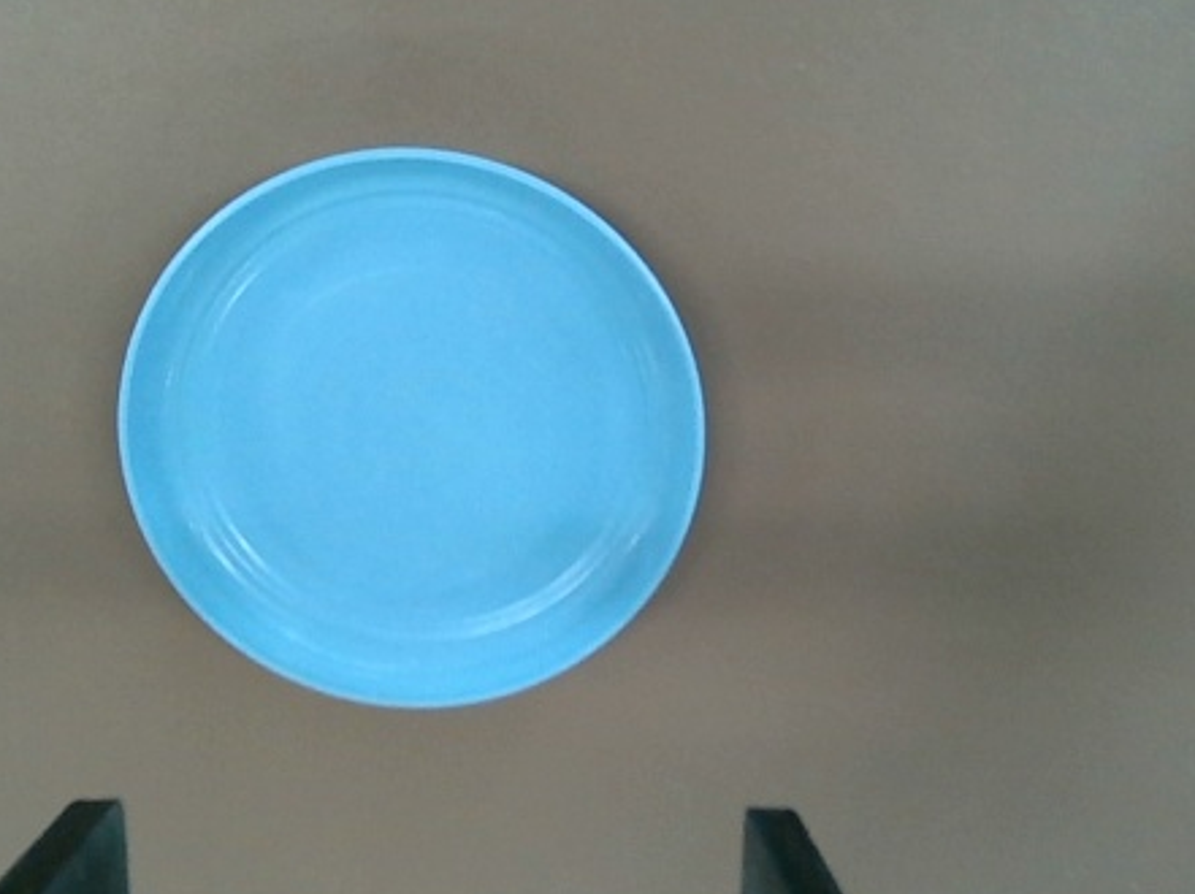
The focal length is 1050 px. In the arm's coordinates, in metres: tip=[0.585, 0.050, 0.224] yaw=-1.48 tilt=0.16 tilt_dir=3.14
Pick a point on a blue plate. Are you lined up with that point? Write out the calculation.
Blue plate: pixel (415, 423)
Spot straight below the gripper: (486, 446)
Gap right in the image ≈ -0.024 m
Gap up in the image ≈ 0.008 m
Image right, in the arm's axes = (cos(yaw), sin(yaw)) = (cos(-1.48), sin(-1.48)) = (0.091, -0.996)
Image up, in the arm's axes = (-sin(yaw), cos(yaw)) = (0.996, 0.091)
Move = gap right × image right + gap up × image up = -0.024 × (0.091, -0.996) + 0.008 × (0.996, 0.091) = (0.006, 0.025) m
New position = tip + move = (0.585, 0.050) + (0.006, 0.025) = (0.591, 0.075) m
Distance to move = √(0.006² + 0.025²) = 0.026 m
Lined up (within 0.02 m)? 0.026 ≥ 0.02, so no
